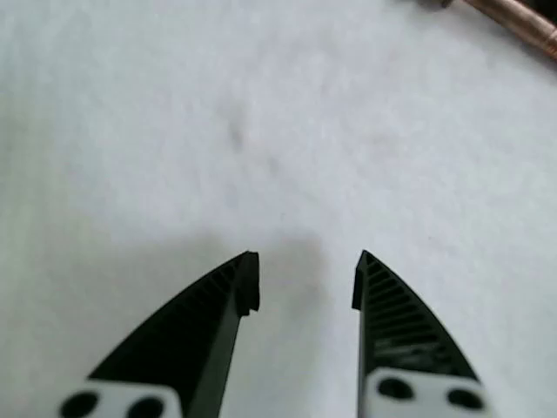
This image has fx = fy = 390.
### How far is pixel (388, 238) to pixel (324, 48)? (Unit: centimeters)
7.8 centimeters

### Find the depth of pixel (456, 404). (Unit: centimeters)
7.0 centimeters

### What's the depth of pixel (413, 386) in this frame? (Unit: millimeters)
71 millimeters

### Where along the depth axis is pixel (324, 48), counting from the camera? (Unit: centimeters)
15.5 centimeters

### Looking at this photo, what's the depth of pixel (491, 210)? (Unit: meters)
0.145 meters

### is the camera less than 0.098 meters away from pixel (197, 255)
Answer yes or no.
no

